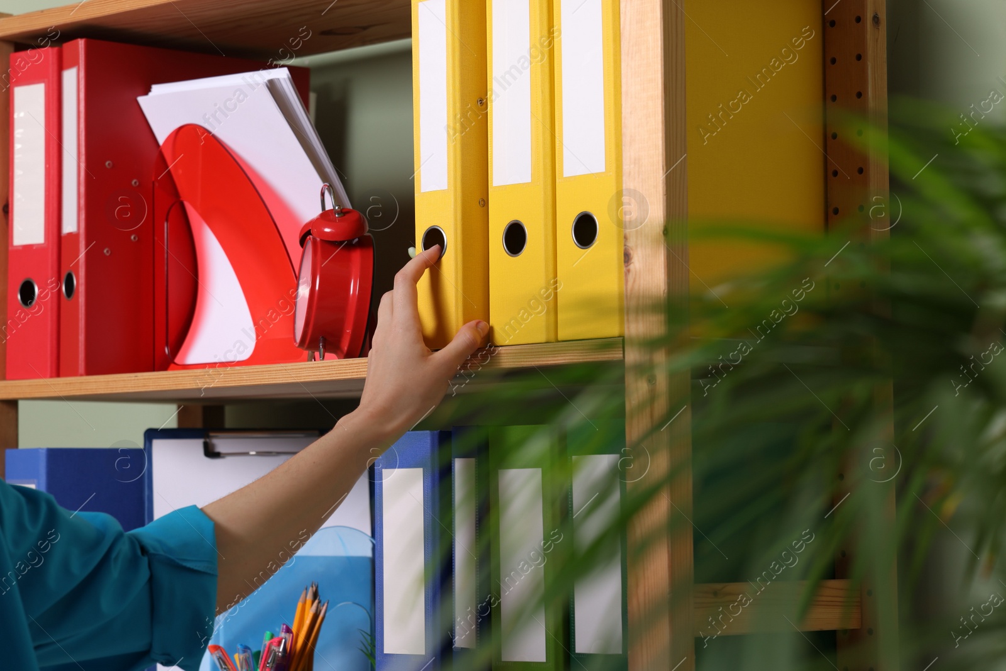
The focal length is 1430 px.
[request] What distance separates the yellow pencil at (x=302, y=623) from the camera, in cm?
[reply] about 131.6 cm
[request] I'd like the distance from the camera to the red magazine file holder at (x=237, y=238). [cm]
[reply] about 140.1 cm
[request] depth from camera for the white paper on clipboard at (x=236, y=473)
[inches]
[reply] about 56.5 in
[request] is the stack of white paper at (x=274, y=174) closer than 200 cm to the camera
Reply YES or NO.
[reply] YES
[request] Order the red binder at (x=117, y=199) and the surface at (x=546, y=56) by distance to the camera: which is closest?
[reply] the surface at (x=546, y=56)
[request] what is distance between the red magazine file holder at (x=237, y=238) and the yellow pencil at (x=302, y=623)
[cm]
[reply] about 37.7 cm
